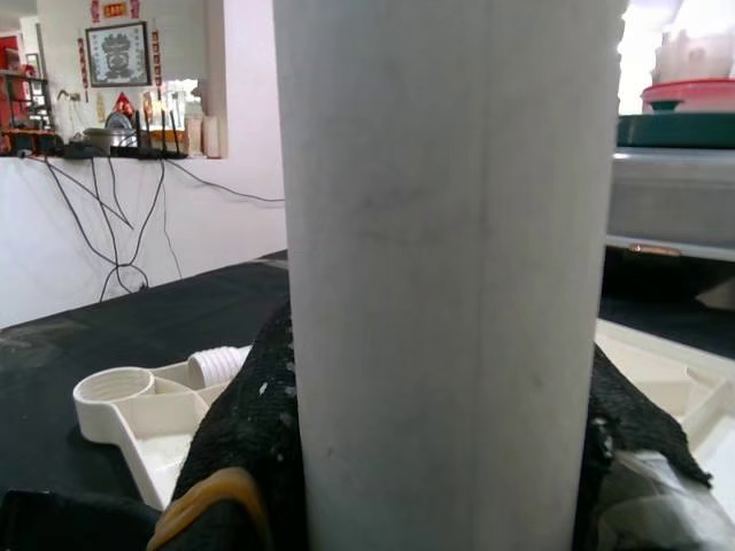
The leg @ column 448, row 263 vs the spot at pixel column 705, row 396: is the first one nearer the camera? Yes.
What's the z-distance of the spot at pixel column 561, row 177 from the camera? 5.5 cm.
Which is farther out, the spot at pixel column 137, row 385 or the spot at pixel column 284, row 458? The spot at pixel column 137, row 385.
